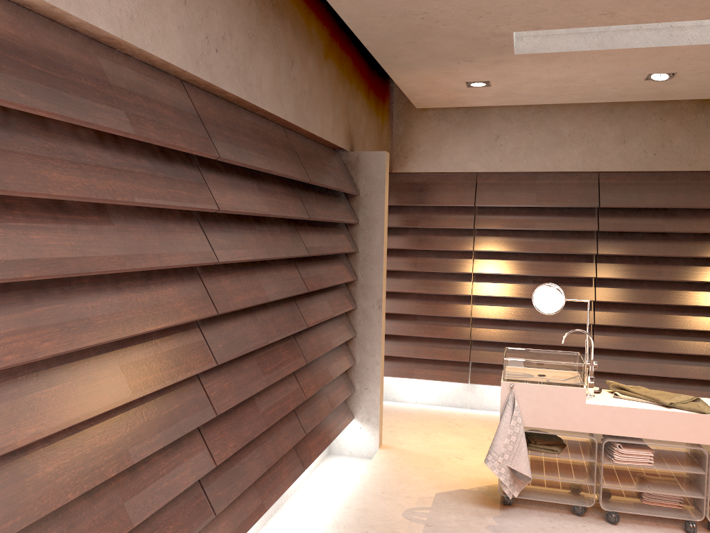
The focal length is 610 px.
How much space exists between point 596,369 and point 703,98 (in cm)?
220

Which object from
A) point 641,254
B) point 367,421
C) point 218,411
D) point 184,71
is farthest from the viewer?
point 641,254

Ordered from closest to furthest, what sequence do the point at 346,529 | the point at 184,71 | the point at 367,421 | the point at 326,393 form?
the point at 184,71
the point at 346,529
the point at 326,393
the point at 367,421

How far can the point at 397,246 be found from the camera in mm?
5371

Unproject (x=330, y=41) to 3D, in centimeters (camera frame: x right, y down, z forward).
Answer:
(-15, -133, 364)

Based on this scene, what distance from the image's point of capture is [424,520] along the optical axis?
3.14m

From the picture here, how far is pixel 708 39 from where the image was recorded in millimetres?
3272

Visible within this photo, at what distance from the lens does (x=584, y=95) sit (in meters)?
4.51

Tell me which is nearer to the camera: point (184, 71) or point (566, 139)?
point (184, 71)

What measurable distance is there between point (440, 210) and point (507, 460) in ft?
8.57

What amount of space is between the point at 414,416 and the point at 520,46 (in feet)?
9.45

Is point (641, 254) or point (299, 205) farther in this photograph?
point (641, 254)

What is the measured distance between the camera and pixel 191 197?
6.81 feet

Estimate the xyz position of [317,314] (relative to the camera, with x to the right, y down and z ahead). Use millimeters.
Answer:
(-207, 265, 3425)

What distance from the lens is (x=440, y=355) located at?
532cm

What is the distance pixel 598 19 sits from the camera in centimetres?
294

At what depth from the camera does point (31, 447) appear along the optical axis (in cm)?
151

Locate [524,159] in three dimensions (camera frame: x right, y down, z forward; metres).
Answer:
(1.41, -0.89, 5.13)

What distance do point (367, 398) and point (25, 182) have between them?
10.2ft

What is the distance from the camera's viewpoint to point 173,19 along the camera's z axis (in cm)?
204

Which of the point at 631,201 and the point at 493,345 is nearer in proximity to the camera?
the point at 631,201

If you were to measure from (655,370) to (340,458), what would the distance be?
262 centimetres

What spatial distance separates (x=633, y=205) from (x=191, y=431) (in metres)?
3.97
